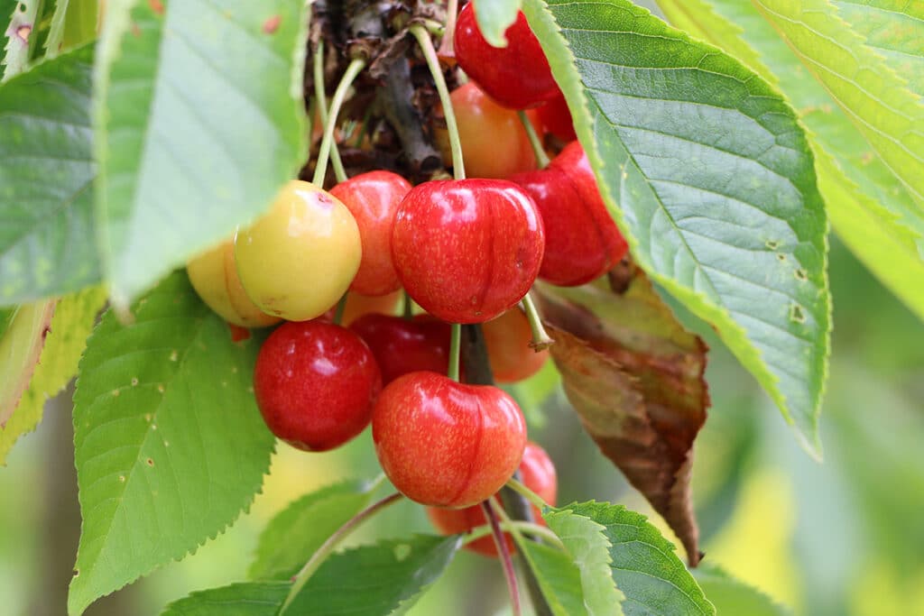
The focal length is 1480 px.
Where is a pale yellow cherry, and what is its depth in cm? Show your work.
Pixel: (300, 254)
Edges: (270, 313), (329, 193)
Size in pixels = sqrt((329 - 270)**2 + (313 - 193)**2) = 134 px
True size ~ 1.8 cm
Distance from the camera = focal length * true size / size in pixels = 1480 * 1.8 / 134 = 19.9 cm
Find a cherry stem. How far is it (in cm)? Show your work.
Pixel: (444, 98)
Edges: (420, 24), (464, 178)
Size in pixels = sqrt((464 - 420)**2 + (178 - 24)**2) = 160 px
True size ~ 2.4 cm
Distance from the camera = focal length * true size / size in pixels = 1480 * 2.4 / 160 = 22.2 cm
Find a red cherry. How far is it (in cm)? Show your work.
Pixel: (447, 438)
Edges: (373, 420), (522, 455)
Size in pixels = sqrt((522 - 373)**2 + (455 - 420)**2) = 153 px
True size ~ 2.2 cm
Distance from the camera = focal length * true size / size in pixels = 1480 * 2.2 / 153 = 21.3 cm
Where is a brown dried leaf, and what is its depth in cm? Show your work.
Pixel: (633, 386)
Edges: (592, 283), (700, 555)
Size in pixels = sqrt((700 - 592)**2 + (555 - 283)**2) = 293 px
True size ~ 4.9 cm
Distance from the camera = focal length * true size / size in pixels = 1480 * 4.9 / 293 = 24.8 cm
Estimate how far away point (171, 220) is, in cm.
15.5
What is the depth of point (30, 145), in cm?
18.3
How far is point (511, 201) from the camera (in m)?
0.205
